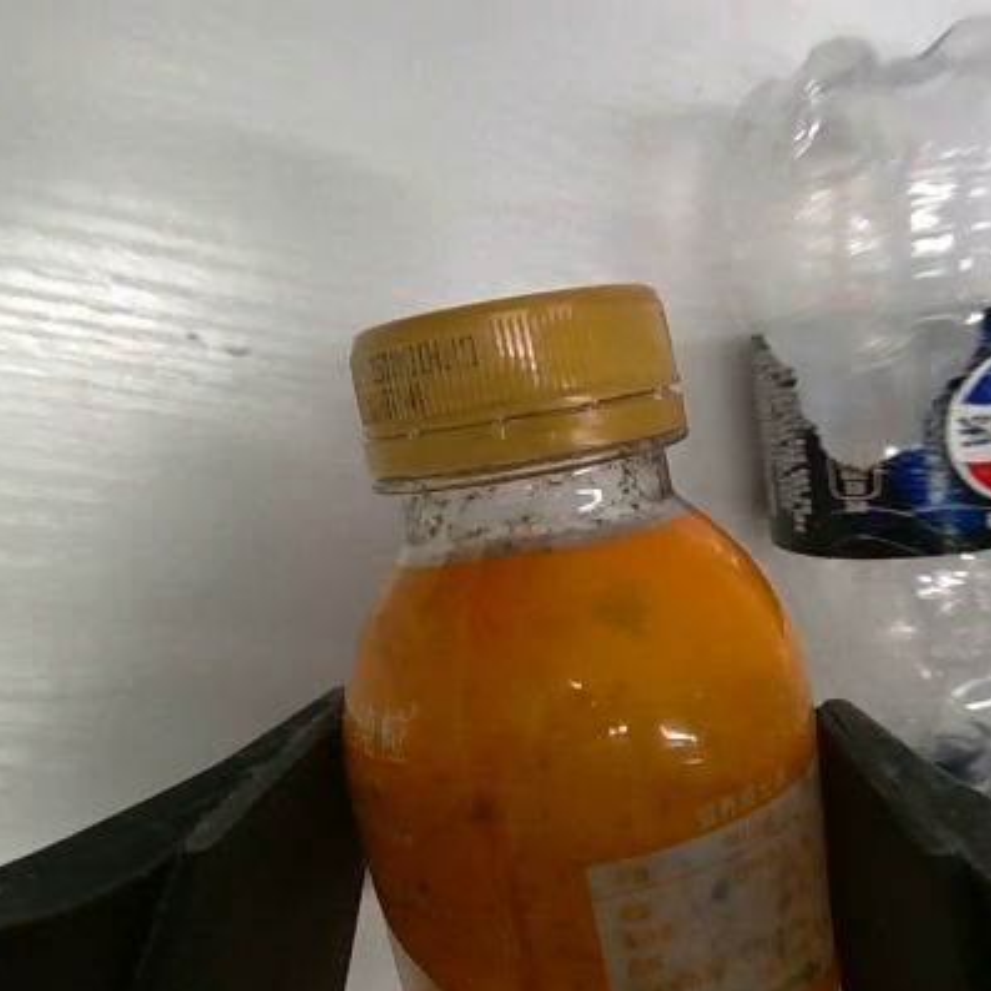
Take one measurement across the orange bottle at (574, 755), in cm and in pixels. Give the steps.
Actual size ≈ 5.6 cm
Opposite edges: (353, 780), (812, 729)
Size in the image = √((812 − 353)² + (780 − 729)²) = 462 px
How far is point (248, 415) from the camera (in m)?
0.172
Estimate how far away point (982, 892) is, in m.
0.078
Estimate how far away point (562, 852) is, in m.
0.104
